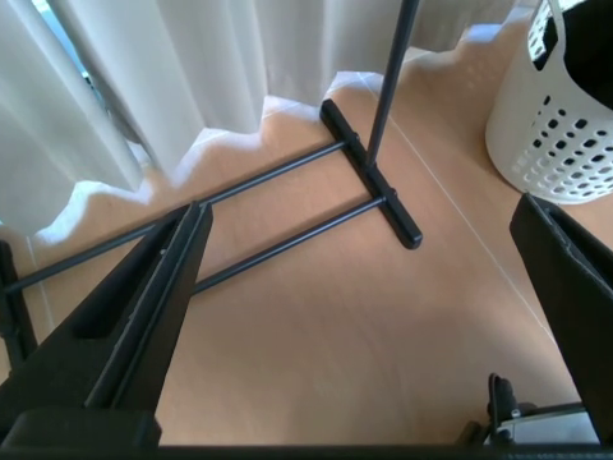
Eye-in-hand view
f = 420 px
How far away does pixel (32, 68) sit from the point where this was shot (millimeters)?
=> 593 millimeters
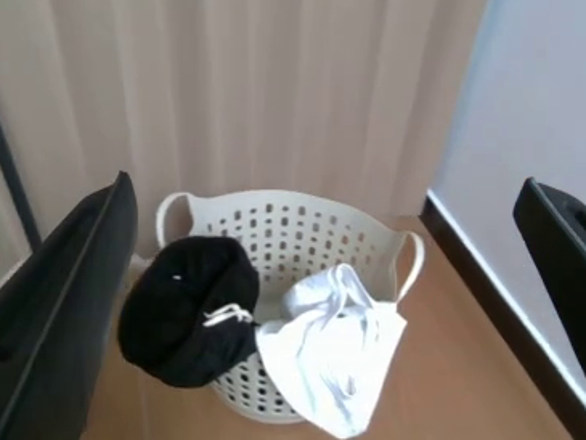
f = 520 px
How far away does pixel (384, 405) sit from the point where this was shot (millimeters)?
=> 1111 millimeters
